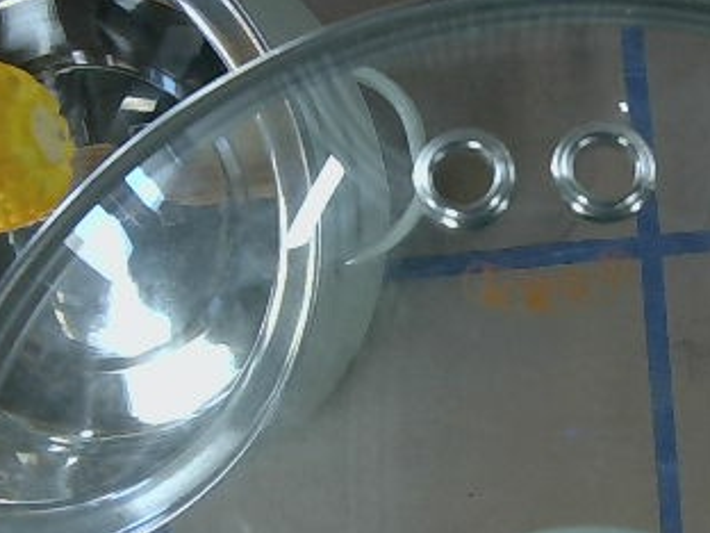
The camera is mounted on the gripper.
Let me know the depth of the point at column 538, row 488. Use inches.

17.8 inches.

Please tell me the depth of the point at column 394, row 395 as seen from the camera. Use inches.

15.4 inches.

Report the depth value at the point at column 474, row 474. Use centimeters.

43.4 centimeters.

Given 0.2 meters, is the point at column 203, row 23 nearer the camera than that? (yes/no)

No.

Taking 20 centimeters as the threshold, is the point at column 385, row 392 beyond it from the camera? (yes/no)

Yes.

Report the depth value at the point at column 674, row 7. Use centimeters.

17.8 centimeters.

